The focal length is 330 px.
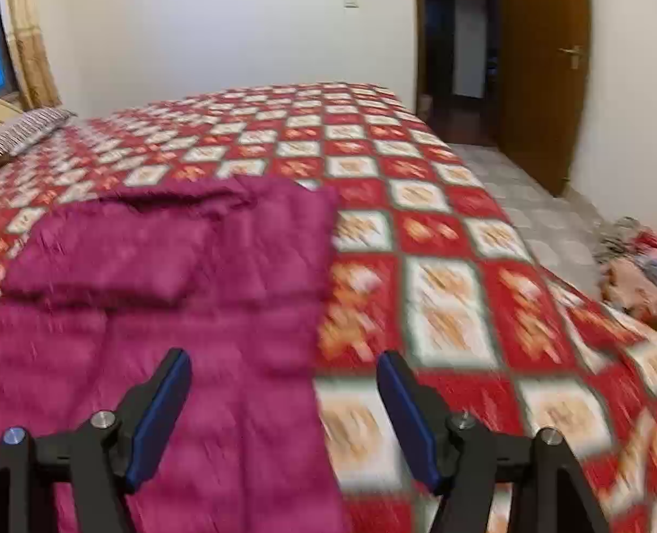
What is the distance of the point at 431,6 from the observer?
2.482 m

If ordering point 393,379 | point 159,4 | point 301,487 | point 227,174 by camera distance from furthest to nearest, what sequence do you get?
point 159,4 > point 227,174 > point 301,487 > point 393,379

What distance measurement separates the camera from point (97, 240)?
0.325 m

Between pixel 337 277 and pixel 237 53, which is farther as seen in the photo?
pixel 237 53

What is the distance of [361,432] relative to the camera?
219mm

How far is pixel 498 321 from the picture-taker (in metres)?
0.295

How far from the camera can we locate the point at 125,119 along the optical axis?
0.983 metres

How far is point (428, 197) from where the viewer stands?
0.457 metres

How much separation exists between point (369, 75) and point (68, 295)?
2.106 m

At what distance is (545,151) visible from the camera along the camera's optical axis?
69.87 inches

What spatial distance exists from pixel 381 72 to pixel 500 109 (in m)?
1.040

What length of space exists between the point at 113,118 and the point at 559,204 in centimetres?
239.6

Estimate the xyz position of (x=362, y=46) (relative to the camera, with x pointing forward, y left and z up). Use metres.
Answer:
(1.751, -0.263, 1.361)

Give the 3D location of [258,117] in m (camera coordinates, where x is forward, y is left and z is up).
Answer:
(0.796, 0.170, 0.390)

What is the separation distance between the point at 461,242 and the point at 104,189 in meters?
0.611

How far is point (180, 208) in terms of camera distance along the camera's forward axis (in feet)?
1.308

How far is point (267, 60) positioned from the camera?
1.739 m

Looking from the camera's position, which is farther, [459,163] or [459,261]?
[459,163]

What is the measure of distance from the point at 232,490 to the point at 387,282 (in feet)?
0.761

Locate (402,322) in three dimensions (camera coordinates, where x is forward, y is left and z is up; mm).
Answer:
(293, -67, -50)

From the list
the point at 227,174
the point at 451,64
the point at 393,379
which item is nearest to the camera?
the point at 393,379

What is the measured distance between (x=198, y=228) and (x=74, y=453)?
0.321m
